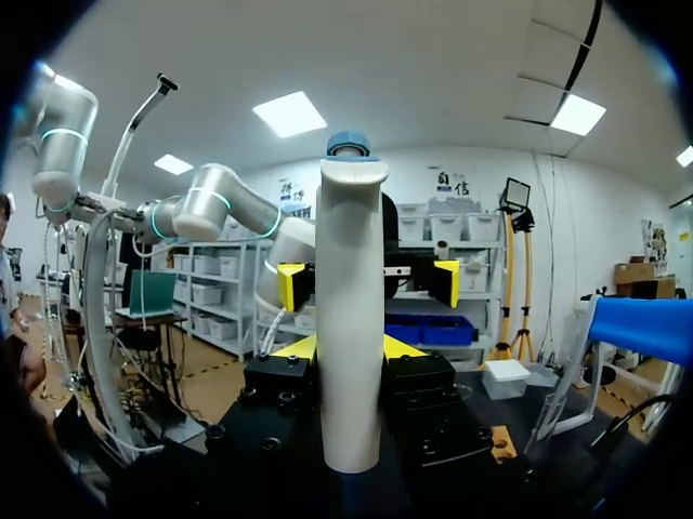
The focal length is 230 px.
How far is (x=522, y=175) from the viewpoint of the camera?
200.9 centimetres

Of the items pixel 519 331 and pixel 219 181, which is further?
pixel 519 331

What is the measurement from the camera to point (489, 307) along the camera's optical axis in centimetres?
191.3

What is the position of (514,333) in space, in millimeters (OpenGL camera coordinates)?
(1701, -842, -1817)

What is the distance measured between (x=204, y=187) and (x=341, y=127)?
2167 mm

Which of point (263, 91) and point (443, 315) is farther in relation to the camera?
point (443, 315)

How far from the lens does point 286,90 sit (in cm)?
162.7

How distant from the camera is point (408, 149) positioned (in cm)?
247.1

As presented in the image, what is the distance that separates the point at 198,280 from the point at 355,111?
3168 millimetres

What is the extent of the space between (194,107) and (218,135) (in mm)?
613

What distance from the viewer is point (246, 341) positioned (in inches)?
91.63

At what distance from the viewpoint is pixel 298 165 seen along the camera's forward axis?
293.5cm

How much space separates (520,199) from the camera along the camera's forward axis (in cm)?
141.6

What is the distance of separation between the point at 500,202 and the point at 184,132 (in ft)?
11.517

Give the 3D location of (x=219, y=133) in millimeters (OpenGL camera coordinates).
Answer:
(-1621, 1468, -2191)

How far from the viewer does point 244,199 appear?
21.34 inches

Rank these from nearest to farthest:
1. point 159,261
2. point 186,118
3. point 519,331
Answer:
point 519,331 → point 186,118 → point 159,261
